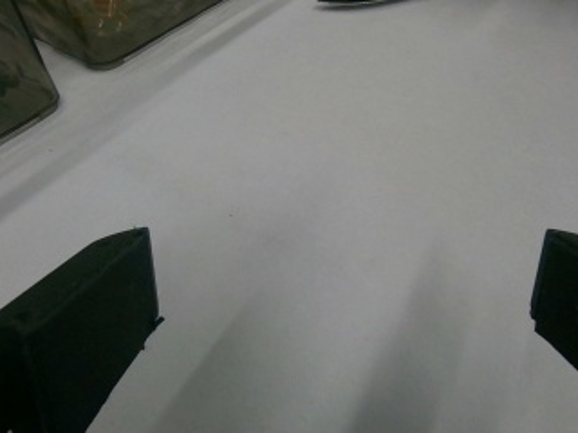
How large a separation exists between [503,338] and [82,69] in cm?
21.6

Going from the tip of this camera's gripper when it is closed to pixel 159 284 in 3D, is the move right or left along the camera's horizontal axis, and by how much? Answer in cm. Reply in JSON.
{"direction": "left", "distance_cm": 5.7}

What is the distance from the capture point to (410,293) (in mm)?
135

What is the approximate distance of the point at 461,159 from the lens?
177 mm

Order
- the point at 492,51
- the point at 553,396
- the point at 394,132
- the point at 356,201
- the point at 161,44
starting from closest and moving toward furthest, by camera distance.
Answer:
the point at 553,396 → the point at 356,201 → the point at 394,132 → the point at 161,44 → the point at 492,51

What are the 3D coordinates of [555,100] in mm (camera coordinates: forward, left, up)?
(210, -149, 65)

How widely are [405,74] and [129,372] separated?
19.2 cm

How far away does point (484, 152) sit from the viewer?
0.181 meters

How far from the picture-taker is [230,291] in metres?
0.131

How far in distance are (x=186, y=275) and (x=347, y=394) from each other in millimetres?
64

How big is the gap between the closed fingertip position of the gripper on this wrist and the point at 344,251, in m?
0.031

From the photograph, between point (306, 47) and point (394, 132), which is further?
point (306, 47)

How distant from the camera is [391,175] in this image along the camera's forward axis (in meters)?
0.167

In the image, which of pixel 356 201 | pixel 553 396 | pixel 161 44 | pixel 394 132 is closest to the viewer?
pixel 553 396

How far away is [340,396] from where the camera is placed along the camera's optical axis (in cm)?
11.4

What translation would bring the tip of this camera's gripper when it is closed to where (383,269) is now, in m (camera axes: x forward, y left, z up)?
(0.027, -0.019, -0.012)

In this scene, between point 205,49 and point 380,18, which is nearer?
point 205,49

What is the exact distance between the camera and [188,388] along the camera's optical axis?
0.369 feet

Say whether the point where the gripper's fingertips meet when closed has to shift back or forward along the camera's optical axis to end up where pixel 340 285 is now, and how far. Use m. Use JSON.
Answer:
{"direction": "forward", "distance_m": 0.022}

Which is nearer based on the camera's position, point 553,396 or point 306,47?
point 553,396

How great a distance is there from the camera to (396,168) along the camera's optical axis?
0.559ft

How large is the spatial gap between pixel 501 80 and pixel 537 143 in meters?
0.052

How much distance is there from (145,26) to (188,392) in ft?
0.575

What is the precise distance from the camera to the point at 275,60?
0.693 feet

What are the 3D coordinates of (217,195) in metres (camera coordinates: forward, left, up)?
(0.154, 0.028, 0.008)

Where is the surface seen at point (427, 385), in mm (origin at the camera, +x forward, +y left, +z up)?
(117, -42, -51)

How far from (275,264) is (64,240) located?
0.073 m
